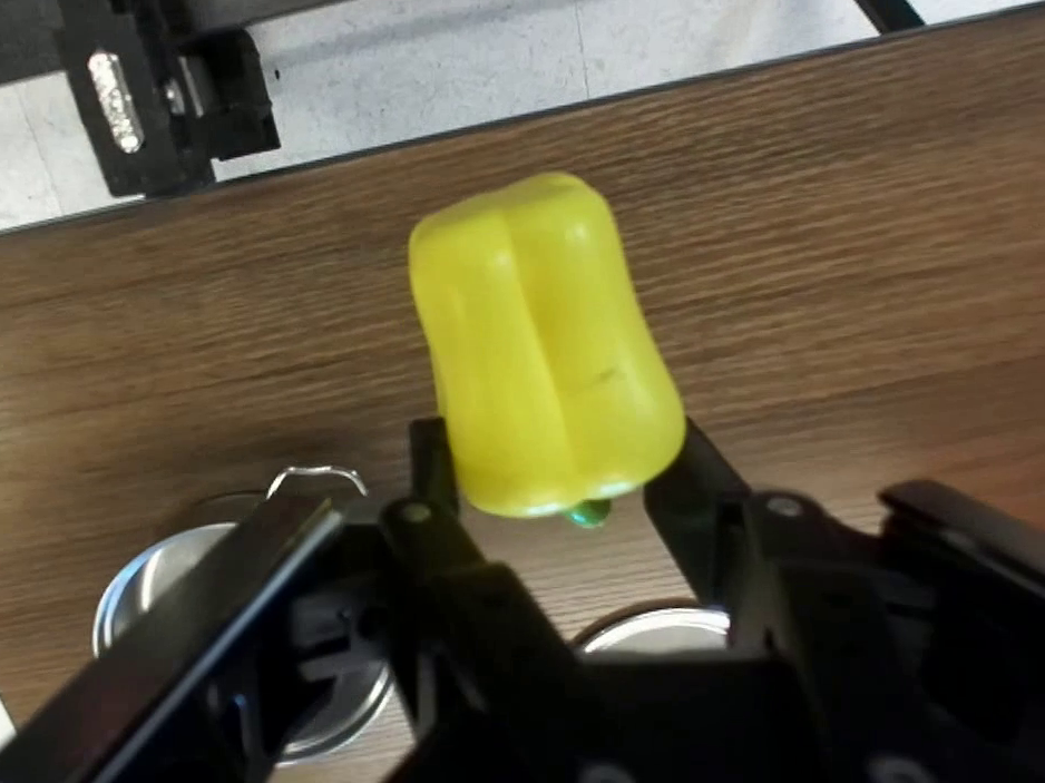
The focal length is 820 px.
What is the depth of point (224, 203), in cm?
24.8
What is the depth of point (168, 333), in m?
0.264
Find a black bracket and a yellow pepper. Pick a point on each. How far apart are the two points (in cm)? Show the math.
Black bracket: at (150, 148), depth ≈ 21.6 cm
Yellow pepper: at (538, 328), depth ≈ 14.8 cm
Difference across the image ≈ 10.7 cm
Depth difference = 21.6 − 14.8 = 6.8 cm
Straight-line distance = √(difference across the image² + depth difference²) = √(10.7² + 6.8²) = 12.7 cm
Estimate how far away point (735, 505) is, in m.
0.132
